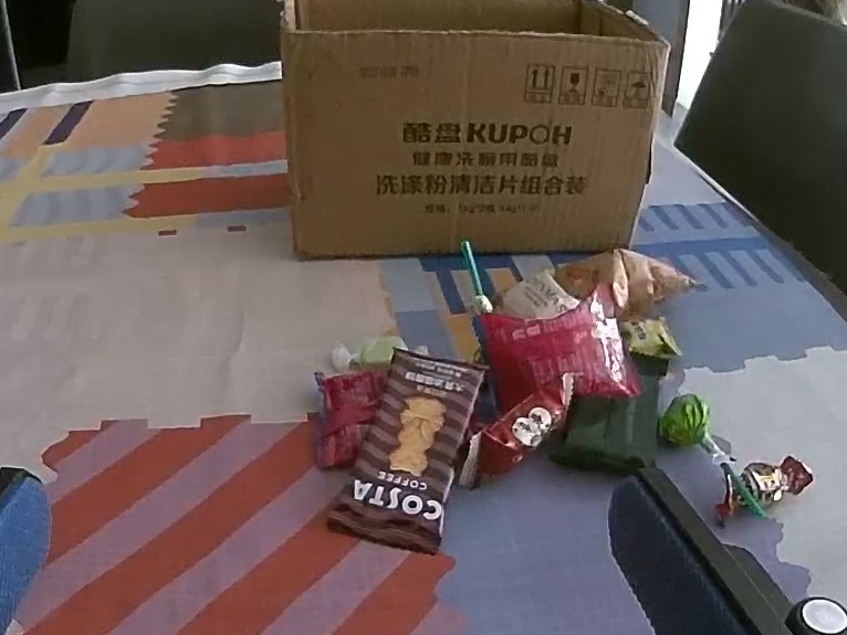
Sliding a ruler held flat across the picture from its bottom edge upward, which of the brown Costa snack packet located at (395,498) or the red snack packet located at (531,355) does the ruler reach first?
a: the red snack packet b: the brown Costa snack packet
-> b: the brown Costa snack packet
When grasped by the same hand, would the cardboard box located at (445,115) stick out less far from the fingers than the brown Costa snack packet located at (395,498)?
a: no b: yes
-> a: no
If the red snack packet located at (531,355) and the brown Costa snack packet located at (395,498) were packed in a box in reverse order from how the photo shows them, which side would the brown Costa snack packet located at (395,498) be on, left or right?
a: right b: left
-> a: right
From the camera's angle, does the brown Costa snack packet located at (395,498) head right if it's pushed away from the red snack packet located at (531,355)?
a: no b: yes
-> a: no
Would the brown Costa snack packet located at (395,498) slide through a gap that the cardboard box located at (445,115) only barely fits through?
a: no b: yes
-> b: yes
